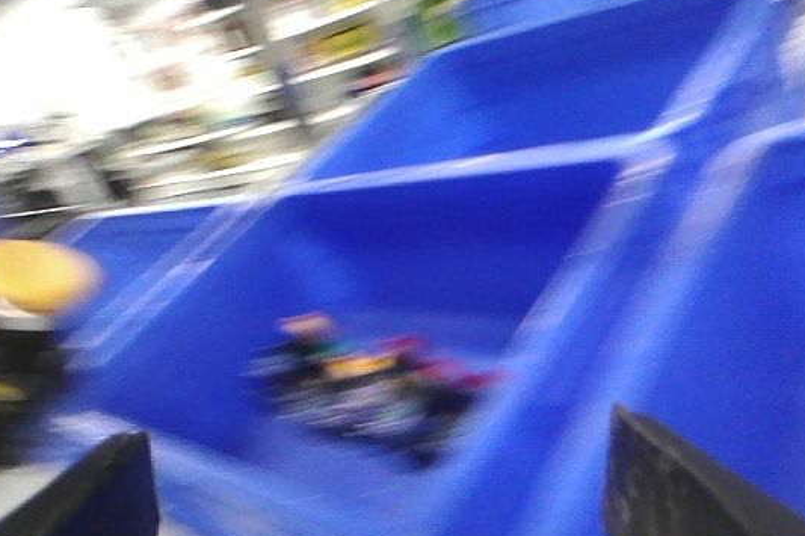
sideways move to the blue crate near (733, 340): right by 7.3in
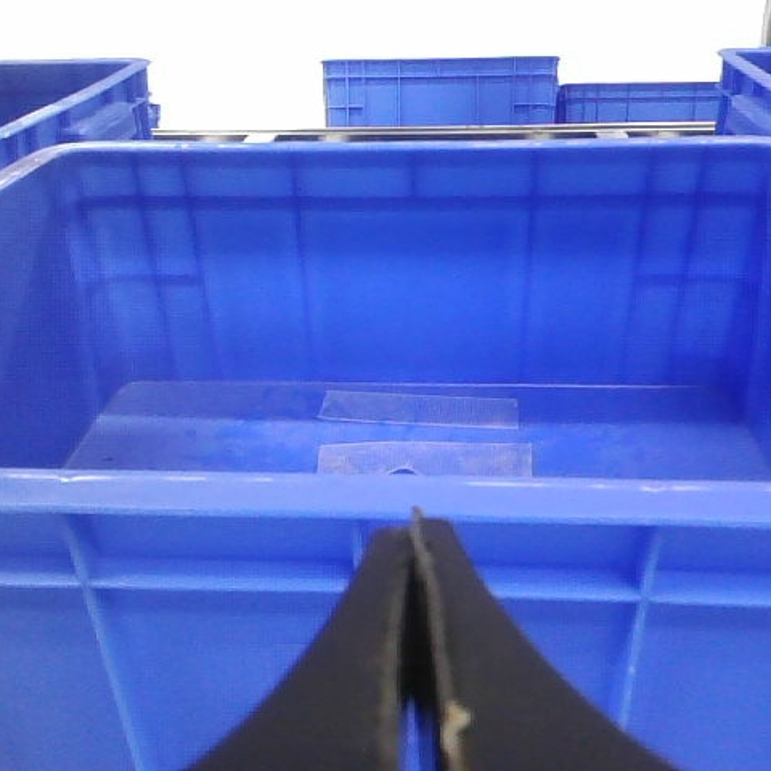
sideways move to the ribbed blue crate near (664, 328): right by 6.4in
